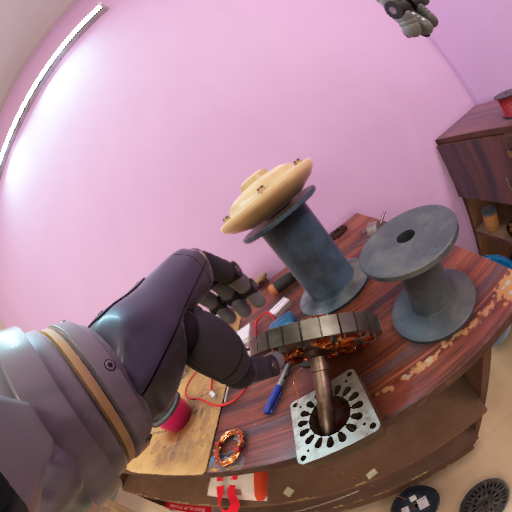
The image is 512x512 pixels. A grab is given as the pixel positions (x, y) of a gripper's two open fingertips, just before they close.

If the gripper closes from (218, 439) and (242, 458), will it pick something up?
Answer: Yes

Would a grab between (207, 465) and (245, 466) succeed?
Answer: No

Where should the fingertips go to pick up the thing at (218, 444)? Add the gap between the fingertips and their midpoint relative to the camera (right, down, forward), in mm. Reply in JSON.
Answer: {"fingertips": [[209, 449], [254, 444]], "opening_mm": 82, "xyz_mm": [-34, 250, 212]}

